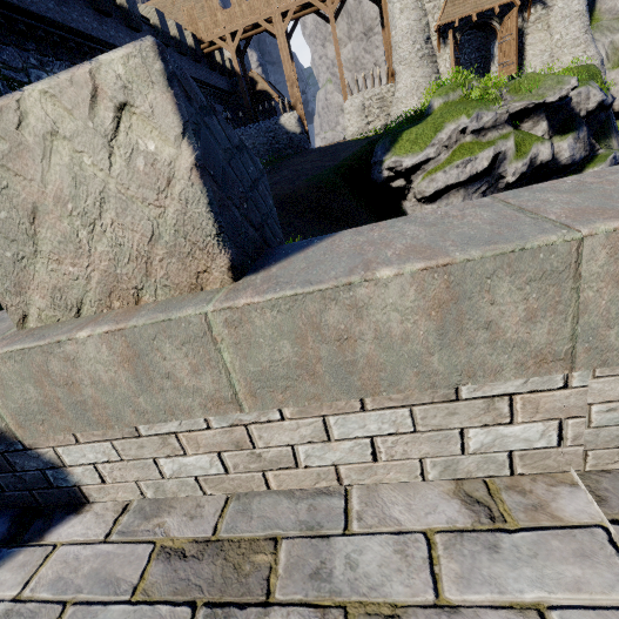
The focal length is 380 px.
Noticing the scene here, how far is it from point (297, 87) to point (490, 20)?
14.8 meters

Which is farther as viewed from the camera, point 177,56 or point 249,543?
point 177,56

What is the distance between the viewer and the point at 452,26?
26896 mm

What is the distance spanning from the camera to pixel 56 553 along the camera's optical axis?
71.2 inches

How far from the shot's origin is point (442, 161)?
17.2m

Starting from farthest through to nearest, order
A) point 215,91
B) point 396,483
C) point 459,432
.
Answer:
point 215,91
point 396,483
point 459,432

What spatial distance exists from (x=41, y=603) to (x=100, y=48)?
78.2 ft

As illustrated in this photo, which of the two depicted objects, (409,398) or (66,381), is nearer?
(409,398)

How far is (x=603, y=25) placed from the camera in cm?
2960

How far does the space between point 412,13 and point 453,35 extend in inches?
122

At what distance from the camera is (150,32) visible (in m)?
24.2

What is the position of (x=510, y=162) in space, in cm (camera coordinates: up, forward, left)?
(638, 1765, -876)

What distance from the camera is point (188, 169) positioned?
158 centimetres

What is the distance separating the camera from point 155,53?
1.44 meters

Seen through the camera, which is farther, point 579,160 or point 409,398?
point 579,160

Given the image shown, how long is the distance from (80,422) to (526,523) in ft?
6.86

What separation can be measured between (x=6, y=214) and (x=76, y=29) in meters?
21.3

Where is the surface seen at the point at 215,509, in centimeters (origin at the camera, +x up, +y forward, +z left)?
(-105, 187, 50)

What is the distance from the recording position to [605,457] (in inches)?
63.8

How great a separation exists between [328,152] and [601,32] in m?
21.7

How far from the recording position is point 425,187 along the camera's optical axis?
1725 centimetres

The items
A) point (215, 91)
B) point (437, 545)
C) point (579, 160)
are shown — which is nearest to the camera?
point (437, 545)

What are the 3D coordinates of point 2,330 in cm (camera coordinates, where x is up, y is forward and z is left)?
(-13, 208, 179)
